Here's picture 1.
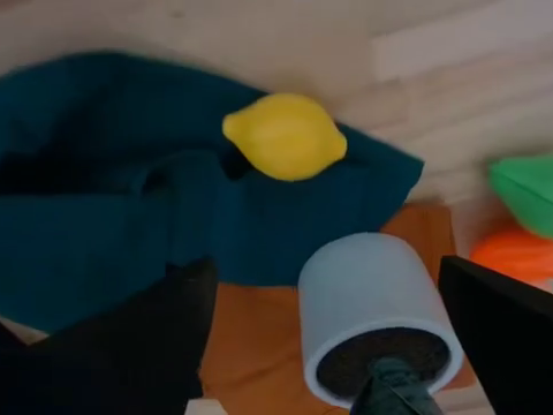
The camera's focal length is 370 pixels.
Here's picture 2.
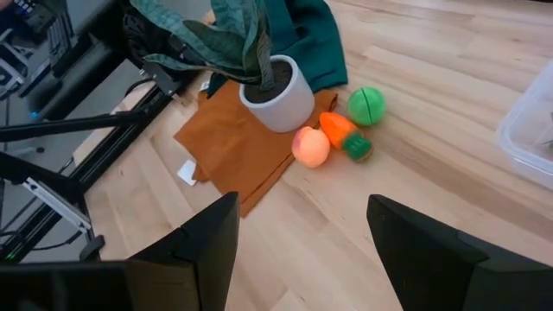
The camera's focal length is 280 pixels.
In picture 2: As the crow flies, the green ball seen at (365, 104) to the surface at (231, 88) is 0.270m.
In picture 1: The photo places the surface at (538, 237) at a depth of 0.219m.
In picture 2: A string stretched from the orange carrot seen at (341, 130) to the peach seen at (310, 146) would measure 0.043m.
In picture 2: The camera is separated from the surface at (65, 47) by 0.877m.
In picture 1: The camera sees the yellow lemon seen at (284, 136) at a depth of 0.177m.
